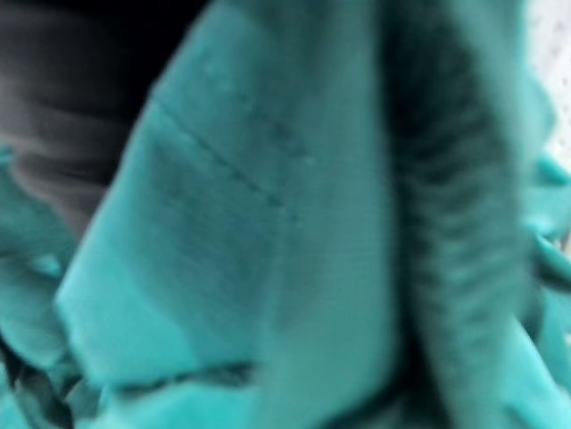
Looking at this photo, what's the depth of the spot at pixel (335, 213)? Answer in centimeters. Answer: 7.0
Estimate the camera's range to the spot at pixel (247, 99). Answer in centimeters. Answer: 6.9
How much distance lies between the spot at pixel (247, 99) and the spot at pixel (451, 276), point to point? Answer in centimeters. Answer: 6.6
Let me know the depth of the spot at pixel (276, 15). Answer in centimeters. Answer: 6.4
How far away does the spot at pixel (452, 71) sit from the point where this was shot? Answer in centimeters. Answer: 6.2
